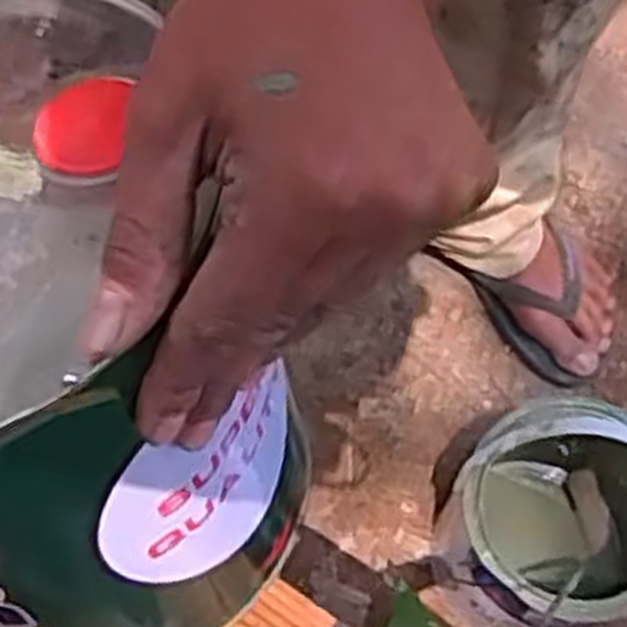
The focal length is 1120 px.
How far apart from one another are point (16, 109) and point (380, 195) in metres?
0.143

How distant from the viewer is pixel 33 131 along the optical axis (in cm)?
34.9

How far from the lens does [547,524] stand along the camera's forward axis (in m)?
0.979

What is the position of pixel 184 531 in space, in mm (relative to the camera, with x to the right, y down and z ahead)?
(-44, 75, 377)

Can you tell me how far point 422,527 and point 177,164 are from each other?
2.507 ft

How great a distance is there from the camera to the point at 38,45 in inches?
14.63

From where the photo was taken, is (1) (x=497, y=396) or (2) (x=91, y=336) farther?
(1) (x=497, y=396)

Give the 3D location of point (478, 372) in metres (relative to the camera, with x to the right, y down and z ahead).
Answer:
(0.156, 0.056, 1.059)

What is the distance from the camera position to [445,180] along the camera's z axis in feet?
0.938

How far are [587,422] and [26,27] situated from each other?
1.732ft

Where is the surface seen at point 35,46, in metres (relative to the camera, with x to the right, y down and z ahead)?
(-0.091, -0.087, 0.372)

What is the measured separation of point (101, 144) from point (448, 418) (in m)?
0.743

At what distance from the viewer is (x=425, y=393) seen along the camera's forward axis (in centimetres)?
105.6

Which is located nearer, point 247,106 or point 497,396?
point 247,106

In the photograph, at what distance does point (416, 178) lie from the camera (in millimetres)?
279

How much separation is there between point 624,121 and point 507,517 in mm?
436

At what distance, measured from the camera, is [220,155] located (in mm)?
290

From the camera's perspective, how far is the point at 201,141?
0.942 feet

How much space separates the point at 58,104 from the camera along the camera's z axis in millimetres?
351

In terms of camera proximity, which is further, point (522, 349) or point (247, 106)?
point (522, 349)

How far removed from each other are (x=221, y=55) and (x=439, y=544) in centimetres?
77.6
